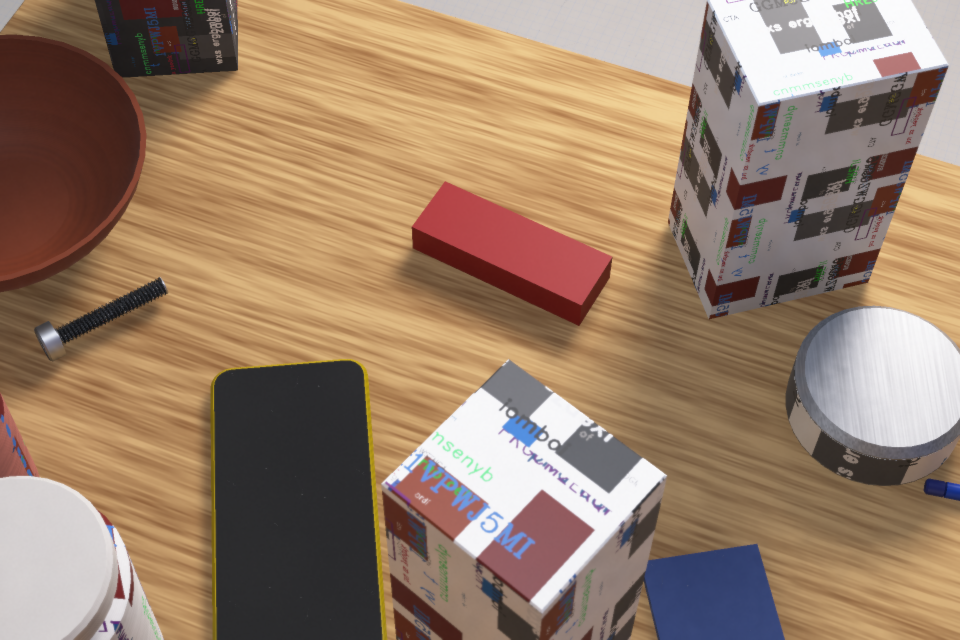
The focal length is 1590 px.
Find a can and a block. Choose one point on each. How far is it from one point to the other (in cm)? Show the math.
Can: pixel (876, 395), depth ≈ 74.4 cm
Block: pixel (512, 252), depth ≈ 80.8 cm
Difference across the image ≈ 18.3 cm
Depth difference = 80.8 - 74.4 = 6.4 cm
Straight-line distance = sqrt(difference across the image^2 + depth difference^2) = sqrt(18.3^2 + 6.4^2) = 19.4 cm
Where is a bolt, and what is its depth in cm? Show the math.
Location: (96, 318)
Edge pixels: (41, 345), (164, 284)
Apparent span = sqrt((164 - 41)^2 + (345 - 284)^2) = 137 px
Real span ≈ 6.8 cm
Depth = focal length * real span / apparent span = 1590 * 6.8 / 137 = 78.9 cm
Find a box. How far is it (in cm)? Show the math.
Location: (798, 144)
Edge pixels: (683, 137), (907, 176)
Apparent span = sqrt((907 - 683)^2 + (176 - 137)^2) = 227 px
Real span ≈ 10.7 cm
Depth = focal length * real span / apparent span = 1590 * 10.7 / 227 = 74.9 cm
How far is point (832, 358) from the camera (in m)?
0.755
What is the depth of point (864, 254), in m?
0.797
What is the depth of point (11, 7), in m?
2.054
